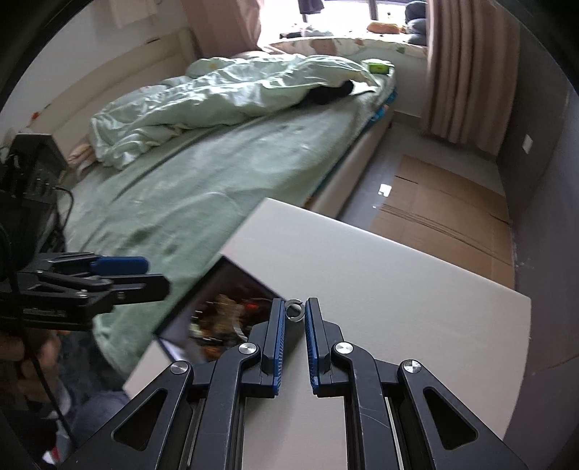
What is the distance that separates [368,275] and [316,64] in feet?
2.254

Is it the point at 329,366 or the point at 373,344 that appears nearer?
the point at 329,366

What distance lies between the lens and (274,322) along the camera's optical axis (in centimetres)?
9.7

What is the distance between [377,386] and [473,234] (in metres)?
1.008

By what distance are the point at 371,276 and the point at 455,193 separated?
997 millimetres

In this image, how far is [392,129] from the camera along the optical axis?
1.262 m

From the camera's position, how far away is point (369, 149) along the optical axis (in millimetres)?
867

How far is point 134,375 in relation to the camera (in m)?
0.201

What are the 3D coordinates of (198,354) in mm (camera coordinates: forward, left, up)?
(205, 100, -113)

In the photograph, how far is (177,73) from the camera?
4.769 ft

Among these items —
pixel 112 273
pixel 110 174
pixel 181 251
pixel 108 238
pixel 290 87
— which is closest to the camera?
pixel 112 273

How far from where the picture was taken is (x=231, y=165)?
428 mm

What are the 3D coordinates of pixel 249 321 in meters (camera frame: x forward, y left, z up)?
(0.202, 0.040, -0.068)

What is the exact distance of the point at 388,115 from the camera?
1017 mm

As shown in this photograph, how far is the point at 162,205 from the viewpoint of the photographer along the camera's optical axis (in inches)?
15.22

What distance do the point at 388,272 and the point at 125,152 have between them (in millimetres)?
896

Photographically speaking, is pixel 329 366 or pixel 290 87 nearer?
pixel 329 366

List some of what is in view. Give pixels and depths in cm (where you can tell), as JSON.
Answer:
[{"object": "box", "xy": [220, 319], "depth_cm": 20.9}, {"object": "small silver ring", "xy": [294, 311]}]
